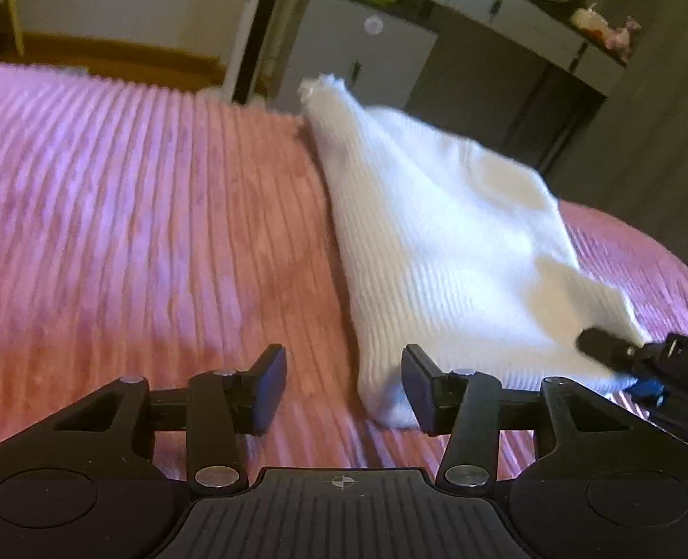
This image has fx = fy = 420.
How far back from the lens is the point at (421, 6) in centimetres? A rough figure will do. 109 centimetres.
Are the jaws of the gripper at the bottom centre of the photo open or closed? Open
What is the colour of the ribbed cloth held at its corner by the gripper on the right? The ribbed cloth is white.
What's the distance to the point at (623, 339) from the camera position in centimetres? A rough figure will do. 21 centimetres.
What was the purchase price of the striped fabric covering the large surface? The price of the striped fabric cannot be determined from the photo.
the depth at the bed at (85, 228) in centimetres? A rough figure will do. 20 centimetres.
